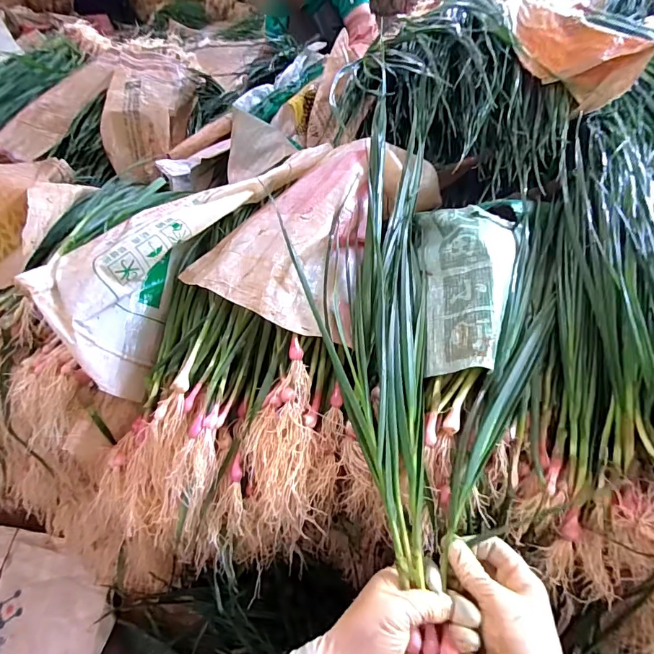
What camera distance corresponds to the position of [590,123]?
0.63 m

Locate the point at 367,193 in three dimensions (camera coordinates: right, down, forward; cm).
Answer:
(5.3, -17.5, 53.2)

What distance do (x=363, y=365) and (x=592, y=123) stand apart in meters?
0.53

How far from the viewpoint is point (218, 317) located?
493 mm

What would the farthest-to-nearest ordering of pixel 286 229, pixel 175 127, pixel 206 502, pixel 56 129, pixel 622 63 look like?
pixel 175 127 → pixel 56 129 → pixel 622 63 → pixel 286 229 → pixel 206 502

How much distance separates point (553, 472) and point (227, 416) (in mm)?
358

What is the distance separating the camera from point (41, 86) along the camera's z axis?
3.770 feet

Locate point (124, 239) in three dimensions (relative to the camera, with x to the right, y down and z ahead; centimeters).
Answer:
(-25.2, -10.9, 48.6)

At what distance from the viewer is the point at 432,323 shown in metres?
0.48

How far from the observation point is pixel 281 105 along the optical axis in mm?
946

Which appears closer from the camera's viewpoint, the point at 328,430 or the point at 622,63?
the point at 328,430

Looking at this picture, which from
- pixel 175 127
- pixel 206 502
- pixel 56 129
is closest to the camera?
pixel 206 502

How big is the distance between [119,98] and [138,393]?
882mm

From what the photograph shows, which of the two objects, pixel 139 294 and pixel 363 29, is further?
pixel 363 29

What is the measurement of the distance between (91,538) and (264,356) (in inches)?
15.34

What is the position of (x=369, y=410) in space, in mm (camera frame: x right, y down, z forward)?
(43, 84, 420)

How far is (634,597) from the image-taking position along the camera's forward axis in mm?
451

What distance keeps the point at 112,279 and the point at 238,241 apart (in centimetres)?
16.3

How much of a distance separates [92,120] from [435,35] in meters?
0.88

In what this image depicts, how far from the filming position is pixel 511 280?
0.50 m

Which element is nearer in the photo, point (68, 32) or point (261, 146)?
point (261, 146)

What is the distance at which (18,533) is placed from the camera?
2.622ft

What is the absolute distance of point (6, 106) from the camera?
1.07 m
